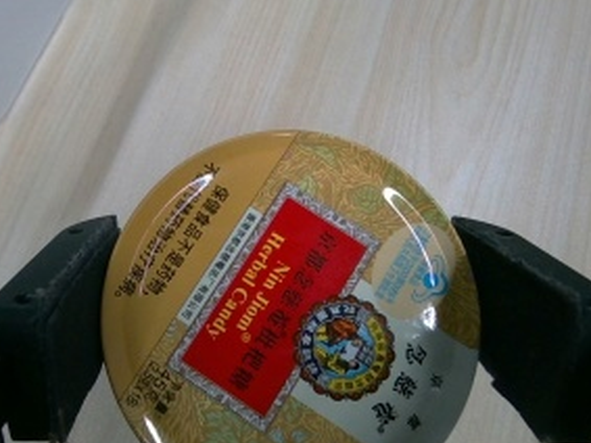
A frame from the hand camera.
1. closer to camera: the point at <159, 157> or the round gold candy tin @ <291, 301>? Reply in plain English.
Of the point at <159, 157> and the round gold candy tin @ <291, 301>, the one in front from the camera's view is the round gold candy tin @ <291, 301>.
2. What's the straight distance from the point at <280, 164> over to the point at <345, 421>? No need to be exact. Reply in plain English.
The distance from the point at <280, 164> to the point at <345, 421> is 4 centimetres.
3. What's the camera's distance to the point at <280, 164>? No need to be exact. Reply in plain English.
Along the camera's viewing axis, the point at <280, 164> is 8 centimetres out.
